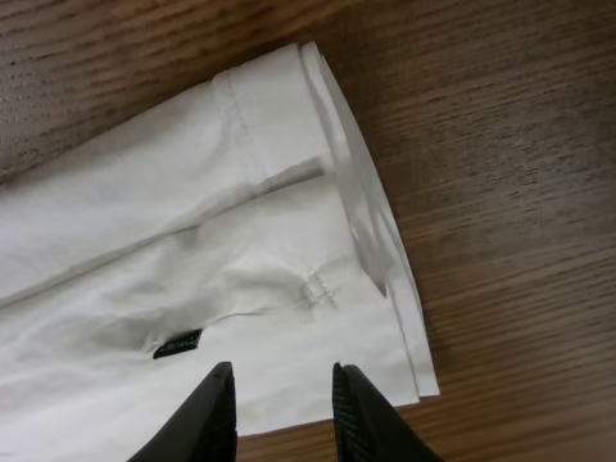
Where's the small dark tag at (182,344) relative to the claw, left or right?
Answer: left
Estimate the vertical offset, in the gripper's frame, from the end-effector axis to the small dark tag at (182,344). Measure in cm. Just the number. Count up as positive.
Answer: -5.0
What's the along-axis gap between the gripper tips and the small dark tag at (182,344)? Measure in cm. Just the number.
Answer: 7.3
